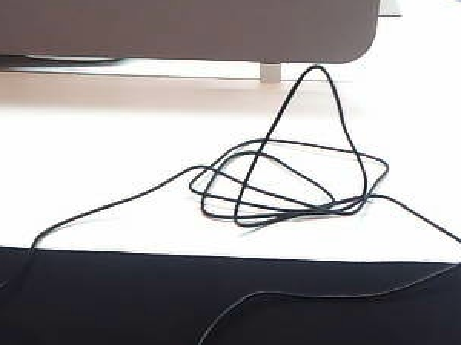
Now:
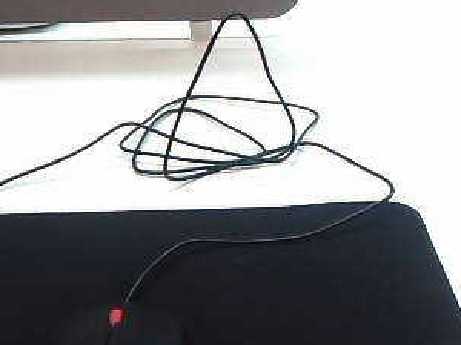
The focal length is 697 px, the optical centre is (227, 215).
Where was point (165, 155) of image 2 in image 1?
[236, 200]
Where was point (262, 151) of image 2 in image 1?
[331, 201]
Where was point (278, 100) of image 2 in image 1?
[350, 149]
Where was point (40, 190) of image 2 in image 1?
[112, 228]
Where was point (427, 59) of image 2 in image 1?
out of view
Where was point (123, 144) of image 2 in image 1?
[192, 186]
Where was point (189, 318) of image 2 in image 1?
out of view
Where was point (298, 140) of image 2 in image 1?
[369, 192]
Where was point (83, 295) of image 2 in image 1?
[152, 341]
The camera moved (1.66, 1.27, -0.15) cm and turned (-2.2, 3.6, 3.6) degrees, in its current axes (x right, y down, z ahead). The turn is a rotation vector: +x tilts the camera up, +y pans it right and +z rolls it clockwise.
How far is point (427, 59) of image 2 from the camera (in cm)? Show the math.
Match in image 1: out of view, so can't triangulate
Depth by eye ≈ 63.3 cm
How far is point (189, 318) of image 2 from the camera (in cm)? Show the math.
Match in image 1: out of view, so can't triangulate
Depth by eye ≈ 33.5 cm
